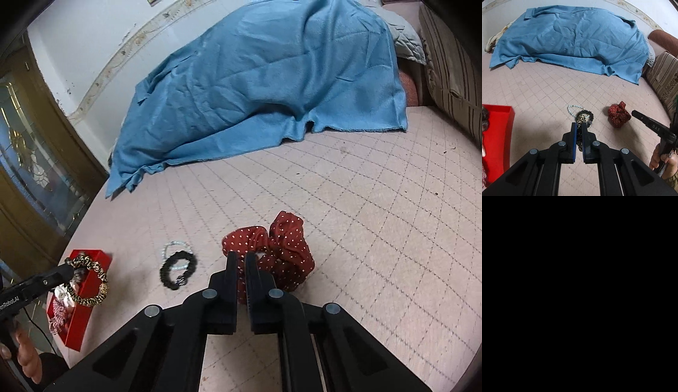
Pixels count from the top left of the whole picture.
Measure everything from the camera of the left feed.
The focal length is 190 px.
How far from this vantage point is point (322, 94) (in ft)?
1.068

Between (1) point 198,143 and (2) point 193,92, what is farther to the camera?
(1) point 198,143

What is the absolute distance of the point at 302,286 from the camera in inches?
6.34

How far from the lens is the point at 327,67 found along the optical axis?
27.2 centimetres

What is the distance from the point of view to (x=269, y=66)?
0.967 feet

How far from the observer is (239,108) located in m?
0.378

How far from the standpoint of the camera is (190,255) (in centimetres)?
23.7

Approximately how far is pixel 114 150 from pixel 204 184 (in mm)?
567

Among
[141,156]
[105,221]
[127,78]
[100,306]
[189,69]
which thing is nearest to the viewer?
[100,306]

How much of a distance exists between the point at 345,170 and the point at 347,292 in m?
0.170

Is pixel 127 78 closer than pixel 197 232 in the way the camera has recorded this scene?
No

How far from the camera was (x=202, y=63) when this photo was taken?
1.102 feet

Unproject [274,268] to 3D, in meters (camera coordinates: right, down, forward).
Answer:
(0.031, 0.052, 0.152)

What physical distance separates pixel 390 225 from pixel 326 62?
34.3 cm

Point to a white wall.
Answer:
(99, 45)

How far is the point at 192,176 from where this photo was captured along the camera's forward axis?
407mm

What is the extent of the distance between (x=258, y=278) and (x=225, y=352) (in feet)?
0.385

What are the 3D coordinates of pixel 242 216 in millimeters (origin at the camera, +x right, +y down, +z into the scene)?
(6, 12, 259)
